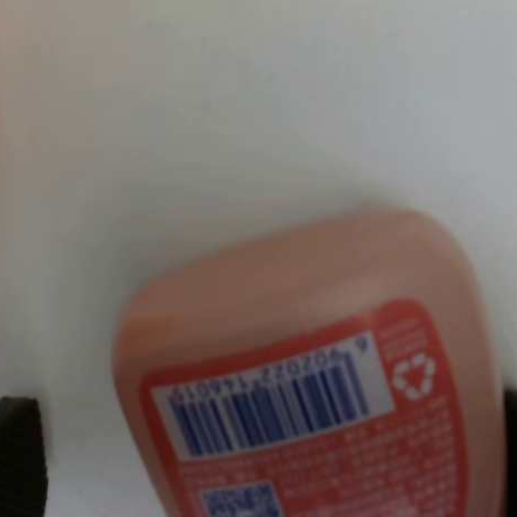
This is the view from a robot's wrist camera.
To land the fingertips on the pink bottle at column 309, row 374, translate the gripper 6mm to the right, 23mm up and 21mm back.
